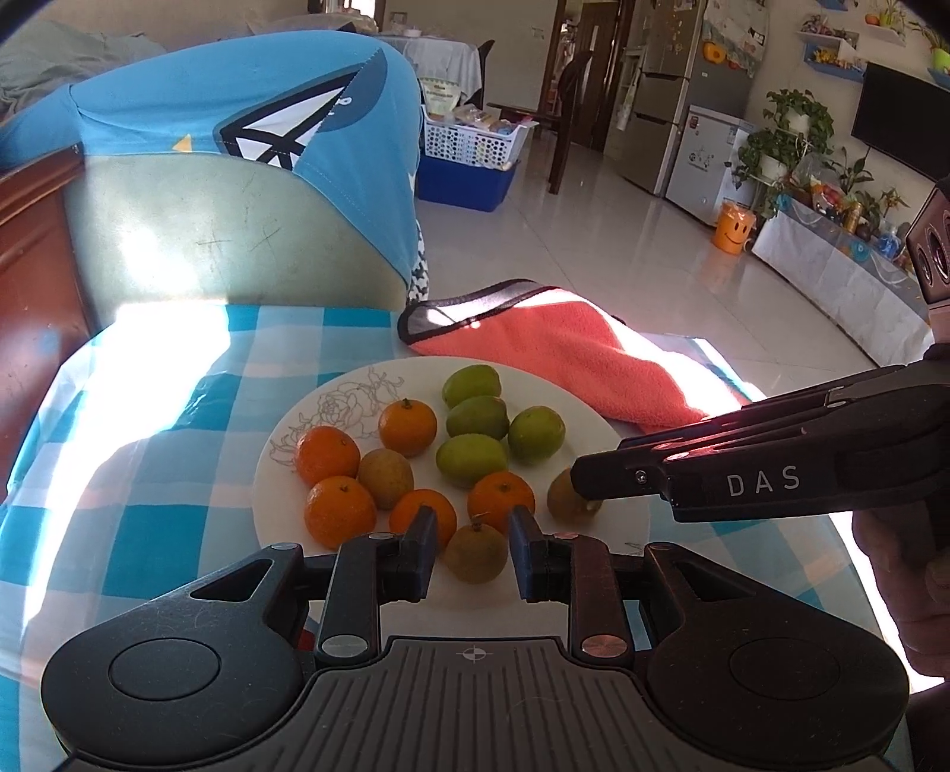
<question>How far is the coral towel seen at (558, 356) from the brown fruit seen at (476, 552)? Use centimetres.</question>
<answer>18.2</answer>
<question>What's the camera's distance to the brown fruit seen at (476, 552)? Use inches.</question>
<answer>6.8</answer>
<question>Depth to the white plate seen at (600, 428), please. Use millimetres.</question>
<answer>262</answer>
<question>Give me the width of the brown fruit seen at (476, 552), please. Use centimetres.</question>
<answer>2.5</answer>
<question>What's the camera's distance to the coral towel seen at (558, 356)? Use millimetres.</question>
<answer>316</answer>
